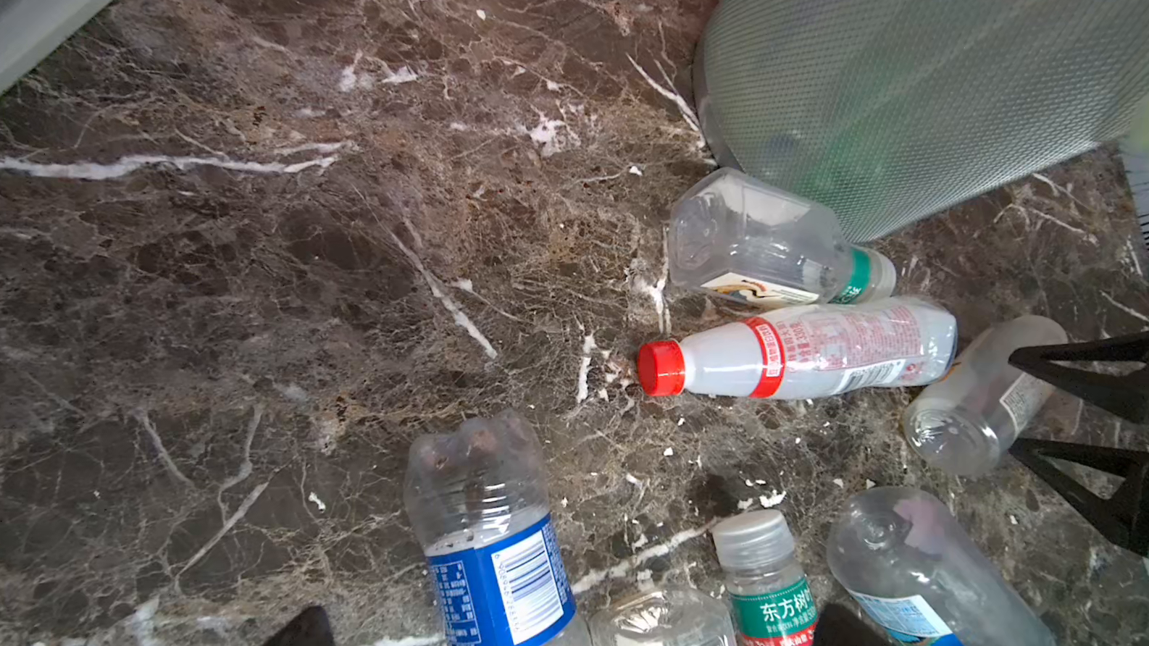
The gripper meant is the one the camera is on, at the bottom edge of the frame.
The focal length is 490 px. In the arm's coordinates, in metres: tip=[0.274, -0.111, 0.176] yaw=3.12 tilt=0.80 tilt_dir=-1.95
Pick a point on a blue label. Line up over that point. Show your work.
Blue label: pixel (507, 604)
Spot straight below the gripper: (469, 564)
Error right in the picture ~ 0.014 m
Error up in the picture ~ -0.014 m
Picture right, in the arm's axes = (cos(yaw), sin(yaw)) = (cos(3.12), sin(3.12)) = (-1.000, 0.022)
Picture up, in the arm's axes = (-sin(yaw), cos(yaw)) = (-0.022, -1.000)
Move = error right * picture right + error up * picture up = 0.014 * (-1.000, 0.022) + (-0.014) * (-0.022, -1.000) = (-0.014, 0.014) m
Goal = tip + move = (0.274, -0.111) + (-0.014, 0.014) = (0.260, -0.097) m
Length of the move = sqrt((-0.014)**2 + 0.014**2) = 0.01980 m
Already lined up (within 0.02 m)? 0.01980 < 0.02, so yes
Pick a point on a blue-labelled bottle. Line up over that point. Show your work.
Blue-labelled bottle: pixel (474, 480)
Spot straight below the gripper: (469, 564)
Error right in the picture ~ -0.002 m
Error up in the picture ~ 0.030 m
Picture right, in the arm's axes = (cos(yaw), sin(yaw)) = (cos(3.12), sin(3.12)) = (-1.000, 0.022)
Picture up, in the arm's axes = (-sin(yaw), cos(yaw)) = (-0.022, -1.000)
Move = error right * picture right + error up * picture up = -0.002 * (-1.000, 0.022) + 0.030 * (-0.022, -1.000) = (0.001, -0.030) m
Goal = tip + move = (0.274, -0.111) + (0.001, -0.030) = (0.275, -0.141) m
Length of the move = sqrt(0.001**2 + (-0.030)**2) = 0.030 m
Already lined up (within 0.02 m)? 0.030 >= 0.02, so no
